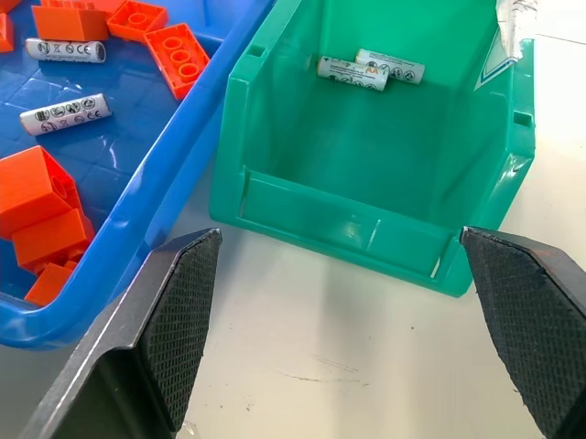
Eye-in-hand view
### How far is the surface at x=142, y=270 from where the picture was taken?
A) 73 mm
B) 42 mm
A

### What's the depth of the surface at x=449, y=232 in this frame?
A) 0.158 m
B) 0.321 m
A

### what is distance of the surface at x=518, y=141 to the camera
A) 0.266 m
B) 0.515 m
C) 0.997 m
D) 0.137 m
D

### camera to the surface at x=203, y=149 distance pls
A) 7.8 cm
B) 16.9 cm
B

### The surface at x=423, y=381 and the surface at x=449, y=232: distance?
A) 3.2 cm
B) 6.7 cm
B

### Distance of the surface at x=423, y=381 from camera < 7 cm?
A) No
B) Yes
A

